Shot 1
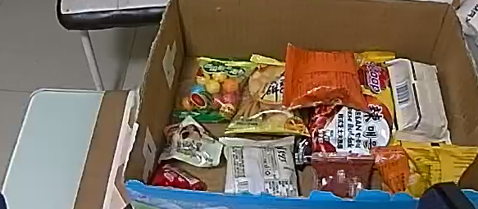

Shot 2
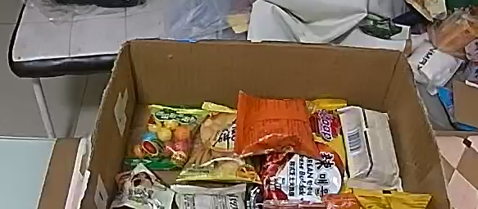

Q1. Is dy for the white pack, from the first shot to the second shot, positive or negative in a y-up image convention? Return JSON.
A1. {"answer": "negative"}

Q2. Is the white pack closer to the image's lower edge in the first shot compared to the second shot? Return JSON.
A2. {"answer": "no"}

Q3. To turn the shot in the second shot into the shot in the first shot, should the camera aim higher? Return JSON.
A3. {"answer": "no"}

